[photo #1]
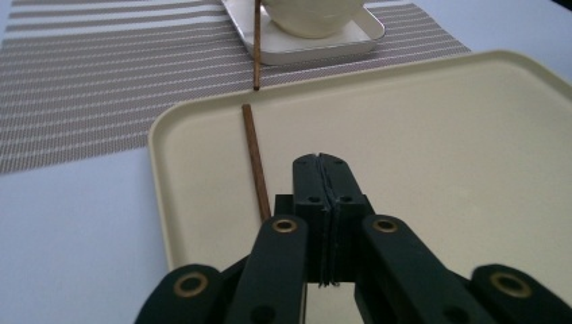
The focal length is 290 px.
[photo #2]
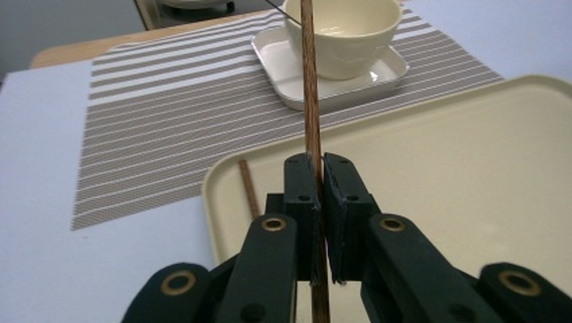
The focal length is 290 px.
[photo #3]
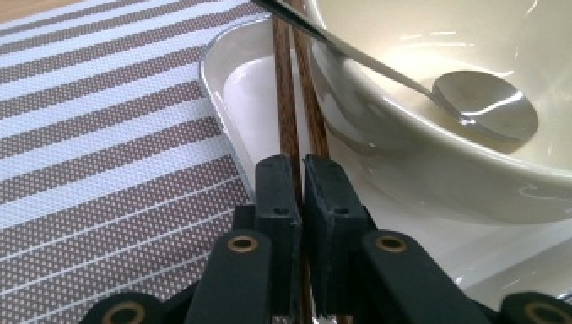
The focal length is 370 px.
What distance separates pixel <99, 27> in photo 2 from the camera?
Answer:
47.5 inches.
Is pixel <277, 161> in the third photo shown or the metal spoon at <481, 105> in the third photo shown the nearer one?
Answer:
Pixel <277, 161> in the third photo shown.
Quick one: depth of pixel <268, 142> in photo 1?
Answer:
8.2 inches.
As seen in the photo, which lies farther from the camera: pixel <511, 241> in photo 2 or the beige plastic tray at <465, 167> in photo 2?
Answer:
The beige plastic tray at <465, 167> in photo 2.
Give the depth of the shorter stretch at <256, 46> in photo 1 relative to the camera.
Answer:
9.6 inches.
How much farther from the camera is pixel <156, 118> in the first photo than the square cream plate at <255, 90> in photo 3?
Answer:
1.7 inches.
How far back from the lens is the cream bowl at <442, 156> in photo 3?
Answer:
3.3 inches.
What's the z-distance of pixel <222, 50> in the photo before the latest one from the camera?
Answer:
14.7 inches.
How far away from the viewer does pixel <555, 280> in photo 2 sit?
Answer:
7.5 inches.
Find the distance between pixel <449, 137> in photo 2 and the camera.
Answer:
10.6 inches.
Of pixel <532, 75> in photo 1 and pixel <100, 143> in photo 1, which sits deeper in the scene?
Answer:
Pixel <532, 75> in photo 1.
